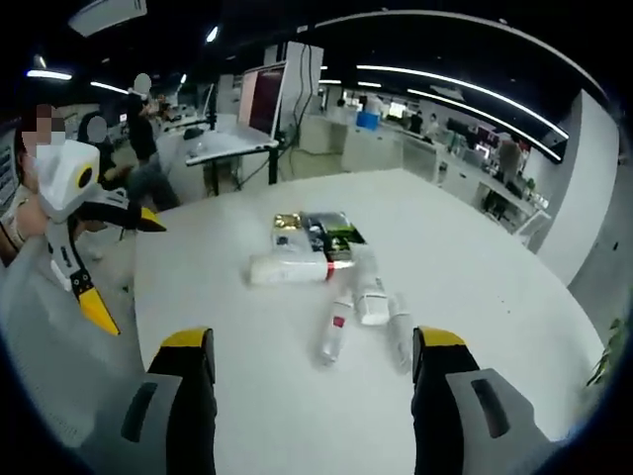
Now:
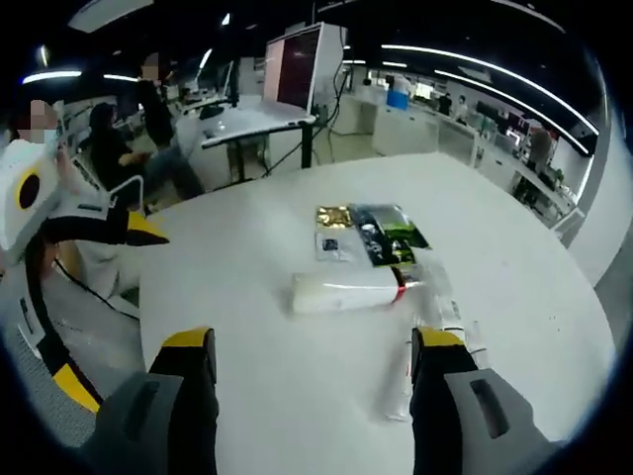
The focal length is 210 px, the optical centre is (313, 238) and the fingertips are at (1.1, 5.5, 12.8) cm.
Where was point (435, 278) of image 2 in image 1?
[365, 263]
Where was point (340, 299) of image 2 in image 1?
[284, 271]
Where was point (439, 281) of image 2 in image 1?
[368, 265]
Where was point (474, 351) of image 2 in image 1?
[396, 315]
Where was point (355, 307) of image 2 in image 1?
[298, 280]
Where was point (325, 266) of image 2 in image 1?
[276, 253]
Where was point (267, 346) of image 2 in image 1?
[231, 307]
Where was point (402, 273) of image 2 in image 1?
[332, 256]
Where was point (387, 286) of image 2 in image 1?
[319, 263]
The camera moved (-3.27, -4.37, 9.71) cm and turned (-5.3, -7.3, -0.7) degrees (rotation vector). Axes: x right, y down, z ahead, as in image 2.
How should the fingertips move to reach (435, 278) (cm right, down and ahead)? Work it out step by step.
Match in image 1: (365, 263)
Lens distortion: too large to triangulate
Depth ≈ 24.8 cm
Right of the camera ≈ 16.6 cm
Down from the camera ≈ 5.4 cm
From the fingertips = (right, down, depth) − fingertips = (16.6, 5.4, 24.8) − (1.1, 5.5, 12.8) = (15.5, -0.1, 12.0) cm
Between the fingers? no
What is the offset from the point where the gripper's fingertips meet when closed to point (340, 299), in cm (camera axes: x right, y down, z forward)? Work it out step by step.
Match in image 1: (284, 271)
Lens distortion: small
With the camera's turn undone = (284, 271) rotated by (5.3, 7.3, 0.7) degrees = (311, 251)
Parallax in y = 251 − 299 = -48 px
Pixels from centre = 251 − 238 = 13 px
Depth = (focal length × move down − pixels from centre × move ahead) / parallax = (210 × (-4.37) − 13 × 9.71) / (-48) = (-917.7 − 126.23) / (-48) = -1043.93 / (-48) = 21.7 cm
Right of the camera ≈ 2.9 cm
Down from the camera ≈ 6.5 cm
From the fingertips = (right, down, depth) − fingertips = (2.9, 6.5, 21.7) − (1.1, 5.5, 12.8) = (1.8, 1.0, 8.9) cm
Between the fingers? no
